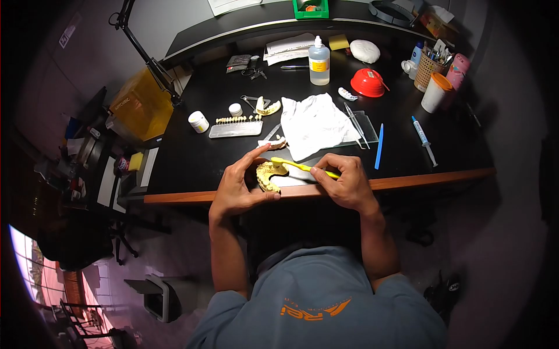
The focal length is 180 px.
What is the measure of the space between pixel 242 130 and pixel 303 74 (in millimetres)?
307

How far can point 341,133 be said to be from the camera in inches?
15.26

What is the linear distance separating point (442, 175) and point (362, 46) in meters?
0.534

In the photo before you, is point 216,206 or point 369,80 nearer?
point 216,206

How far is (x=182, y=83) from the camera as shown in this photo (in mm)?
701

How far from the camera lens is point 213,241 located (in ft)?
1.099

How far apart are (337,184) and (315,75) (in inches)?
14.14

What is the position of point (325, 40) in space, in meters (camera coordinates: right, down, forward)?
(0.189, -0.585, 0.556)

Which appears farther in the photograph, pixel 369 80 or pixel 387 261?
pixel 369 80

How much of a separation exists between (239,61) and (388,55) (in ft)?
1.998

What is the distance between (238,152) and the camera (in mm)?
421

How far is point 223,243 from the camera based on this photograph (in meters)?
0.338

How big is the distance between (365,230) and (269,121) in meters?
0.342

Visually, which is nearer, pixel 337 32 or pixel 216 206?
pixel 216 206

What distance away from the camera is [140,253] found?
45.04 inches

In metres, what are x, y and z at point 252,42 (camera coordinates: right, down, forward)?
(-0.125, -0.619, 0.617)

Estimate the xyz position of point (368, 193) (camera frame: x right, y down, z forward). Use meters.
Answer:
(0.154, 0.022, 0.286)

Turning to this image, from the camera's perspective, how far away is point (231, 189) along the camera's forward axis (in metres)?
0.319

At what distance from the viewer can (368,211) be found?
0.286m

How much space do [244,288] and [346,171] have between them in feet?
1.172

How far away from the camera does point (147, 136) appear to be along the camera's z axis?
0.722 metres
